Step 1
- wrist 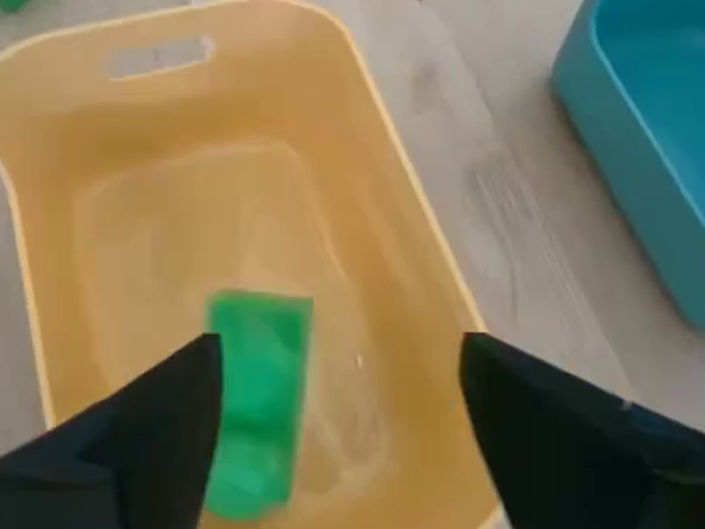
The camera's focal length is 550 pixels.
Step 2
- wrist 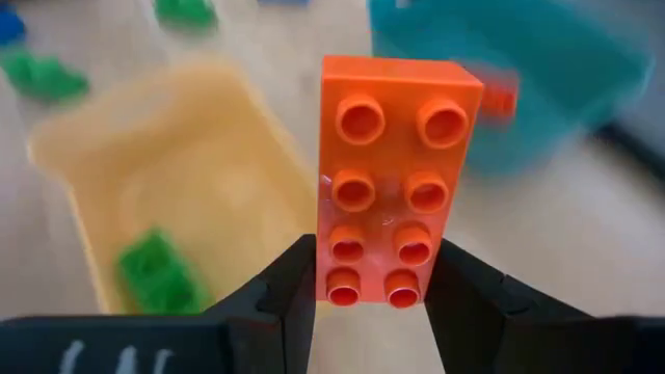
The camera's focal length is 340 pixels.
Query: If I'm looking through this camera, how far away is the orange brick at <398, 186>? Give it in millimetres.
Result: Depth: 74 mm.
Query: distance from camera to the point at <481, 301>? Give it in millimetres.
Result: Roughly 65 mm.
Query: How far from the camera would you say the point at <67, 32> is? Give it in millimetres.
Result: It's roughly 376 mm from the lens.
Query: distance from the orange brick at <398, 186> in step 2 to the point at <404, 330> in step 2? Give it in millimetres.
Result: I'd say 185 mm.
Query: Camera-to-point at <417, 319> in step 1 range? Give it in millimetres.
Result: It's roughly 209 mm from the lens.
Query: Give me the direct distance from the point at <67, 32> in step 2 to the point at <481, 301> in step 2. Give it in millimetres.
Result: I get 497 mm.
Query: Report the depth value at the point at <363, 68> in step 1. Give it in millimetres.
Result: Depth: 205 mm.
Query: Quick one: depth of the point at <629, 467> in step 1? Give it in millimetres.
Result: Its depth is about 64 mm.
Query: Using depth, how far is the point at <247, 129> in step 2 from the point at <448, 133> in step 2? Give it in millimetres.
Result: Roughly 232 mm in a straight line.
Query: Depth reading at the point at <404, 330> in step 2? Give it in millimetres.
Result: Roughly 228 mm from the viewpoint.
